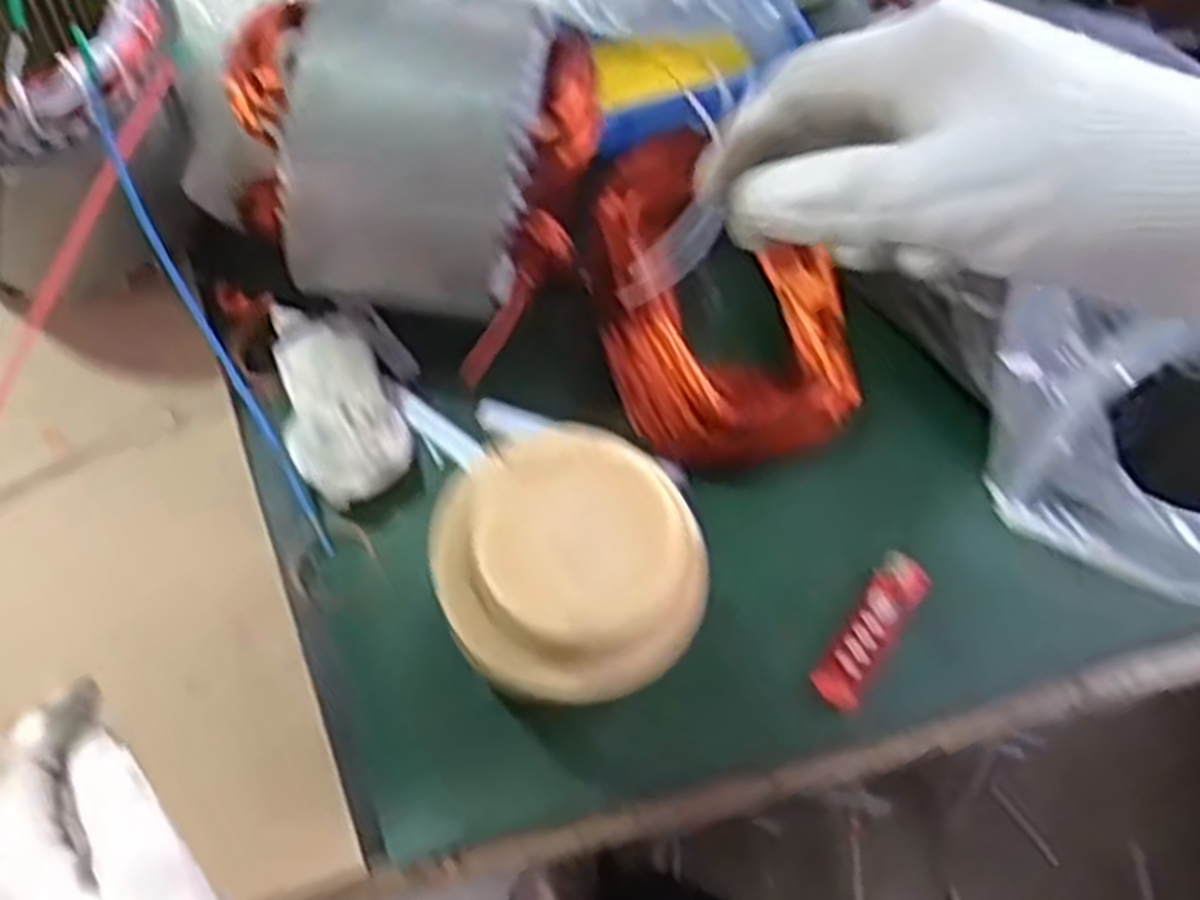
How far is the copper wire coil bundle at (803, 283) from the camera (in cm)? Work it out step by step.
Edge pixels: (690, 129), (690, 471)
Real size ~ 18.8 cm
Apparent size = 471 - 129 = 342 px
Focal length ~ 1120 px
Distance = focal length * real size / apparent size = 1120 * 18.8 / 342 = 61.6 cm
